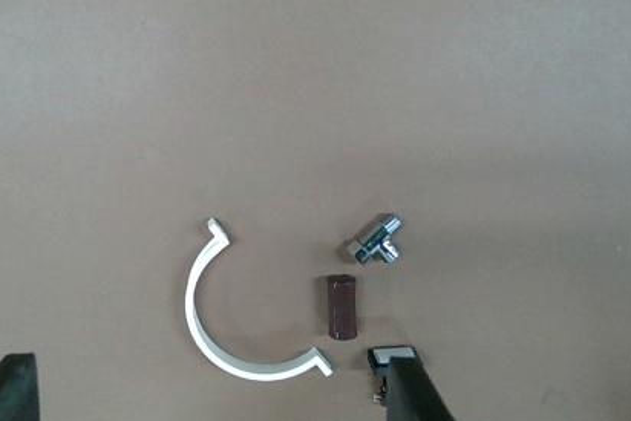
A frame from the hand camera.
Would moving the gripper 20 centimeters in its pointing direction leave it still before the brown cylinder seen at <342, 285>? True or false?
True
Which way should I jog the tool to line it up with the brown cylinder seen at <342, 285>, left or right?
Right
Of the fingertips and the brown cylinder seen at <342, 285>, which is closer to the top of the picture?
The brown cylinder seen at <342, 285>
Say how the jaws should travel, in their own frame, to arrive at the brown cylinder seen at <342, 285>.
10.2 centimeters to the right / 9.5 centimeters down / 42.4 centimeters forward
